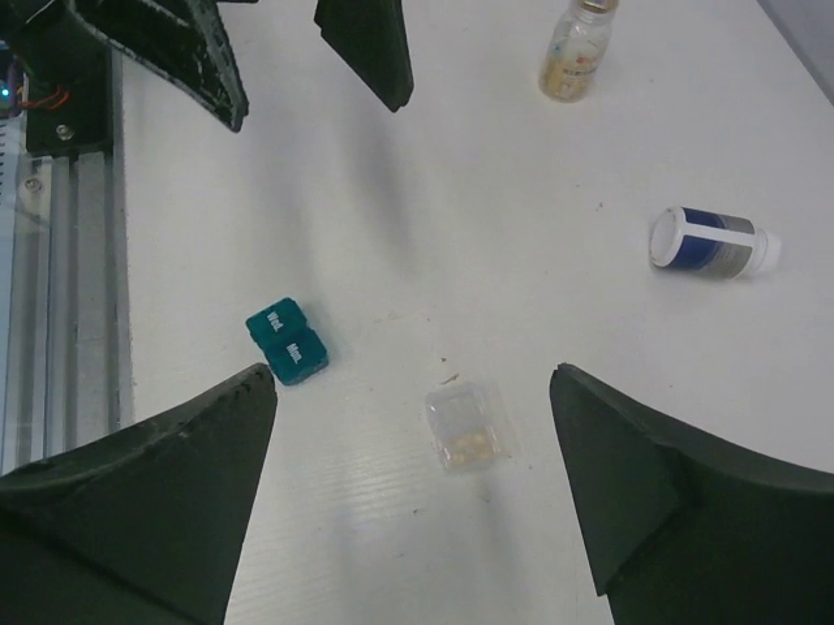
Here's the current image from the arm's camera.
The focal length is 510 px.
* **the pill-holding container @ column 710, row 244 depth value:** 0.395 meters.
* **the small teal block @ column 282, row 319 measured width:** 0.039 meters.
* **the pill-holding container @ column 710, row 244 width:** 0.049 meters.
